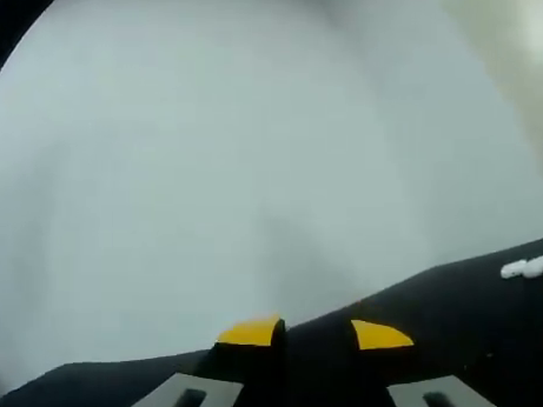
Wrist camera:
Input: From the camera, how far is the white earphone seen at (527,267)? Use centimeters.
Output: Its depth is about 23.5 centimeters.
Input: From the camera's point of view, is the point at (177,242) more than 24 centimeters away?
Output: yes
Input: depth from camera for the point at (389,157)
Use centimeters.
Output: It's roughly 82.5 centimeters from the lens.
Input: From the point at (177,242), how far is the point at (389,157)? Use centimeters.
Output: Estimated: 74.9 centimeters.
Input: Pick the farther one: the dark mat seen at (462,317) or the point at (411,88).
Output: I'd go with the point at (411,88).
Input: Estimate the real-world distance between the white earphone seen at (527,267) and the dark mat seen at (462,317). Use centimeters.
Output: Best guess: 16.7 centimeters.
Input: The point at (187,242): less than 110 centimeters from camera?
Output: yes
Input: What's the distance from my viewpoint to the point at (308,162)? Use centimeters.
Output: Approximately 70.7 centimeters.
